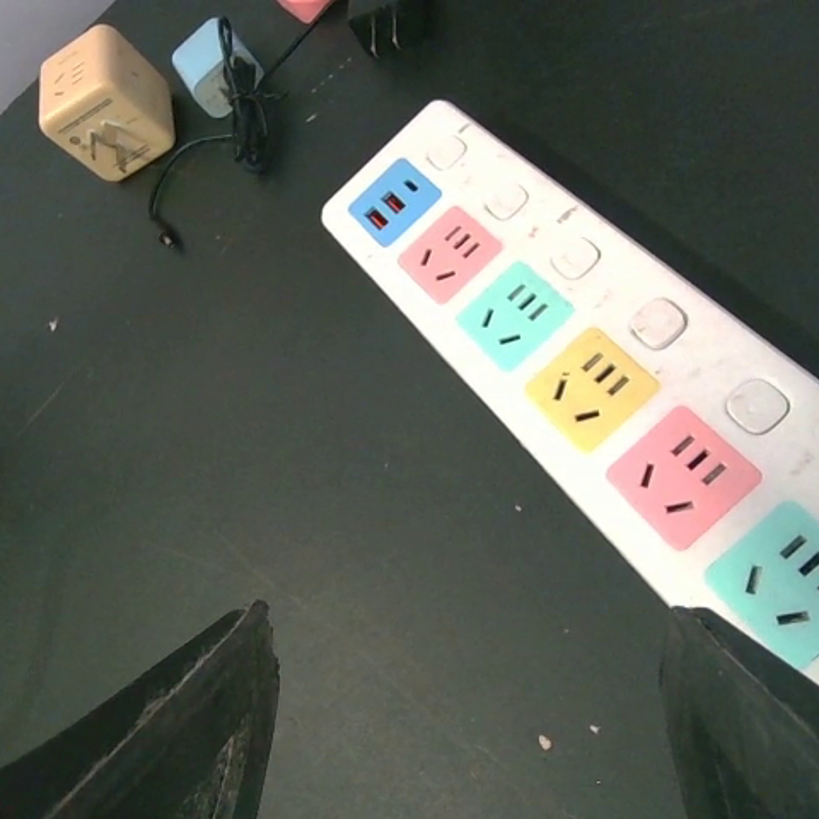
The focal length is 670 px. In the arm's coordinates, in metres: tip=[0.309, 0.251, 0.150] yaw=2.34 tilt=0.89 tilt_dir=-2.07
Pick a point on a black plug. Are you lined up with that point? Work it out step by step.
Black plug: pixel (386, 26)
Spot straight below the gripper: (617, 665)
Gap right in the picture ≈ -0.090 m
Gap up in the picture ≈ 0.318 m
Picture right, in the arm's axes = (cos(yaw), sin(yaw)) = (cos(2.34), sin(2.34)) = (-0.696, 0.718)
Picture up, in the arm's axes = (-sin(yaw), cos(yaw)) = (-0.718, -0.696)
Move = gap right · picture right + gap up · picture up = -0.090 · (-0.696, 0.718) + 0.318 · (-0.718, -0.696) = (-0.166, -0.286) m
Target = tip + move = (0.309, 0.251) + (-0.166, -0.286) = (0.143, -0.035) m
Length of the move = √((-0.166)² + (-0.286)²) = 0.331 m
Lined up (within 0.02 m)? 0.331 ≥ 0.02, so no
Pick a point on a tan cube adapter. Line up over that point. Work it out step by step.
Tan cube adapter: pixel (106, 103)
Spot straight below the gripper: (617, 665)
Gap right in the picture ≈ -0.255 m
Gap up in the picture ≈ 0.301 m
Picture right, in the arm's axes = (cos(yaw), sin(yaw)) = (cos(2.34), sin(2.34)) = (-0.696, 0.718)
Picture up, in the arm's axes = (-sin(yaw), cos(yaw)) = (-0.718, -0.696)
Move = gap right · picture right + gap up · picture up = -0.255 · (-0.696, 0.718) + 0.301 · (-0.718, -0.696) = (-0.039, -0.393) m
Target = tip + move = (0.309, 0.251) + (-0.039, -0.393) = (0.270, -0.142) m
Length of the move = √((-0.039)² + (-0.393)²) = 0.395 m
Lined up to begin with (within 0.02 m)? 0.395 ≥ 0.02, so no
